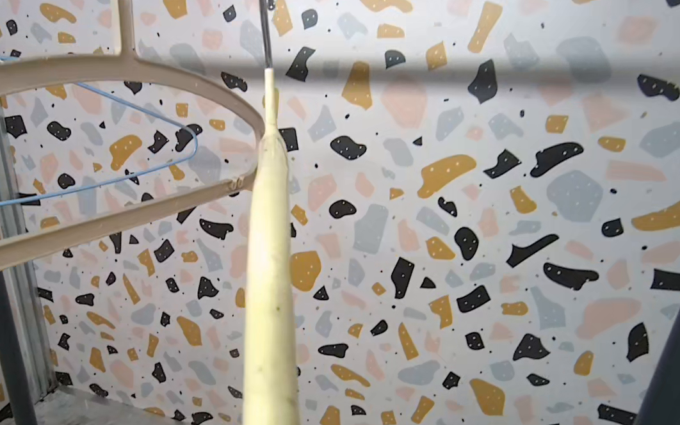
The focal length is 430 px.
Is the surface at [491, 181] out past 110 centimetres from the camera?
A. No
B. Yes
A
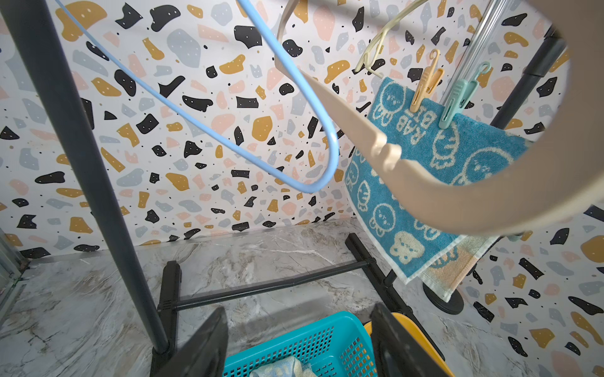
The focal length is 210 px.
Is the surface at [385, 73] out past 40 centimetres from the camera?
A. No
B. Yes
B
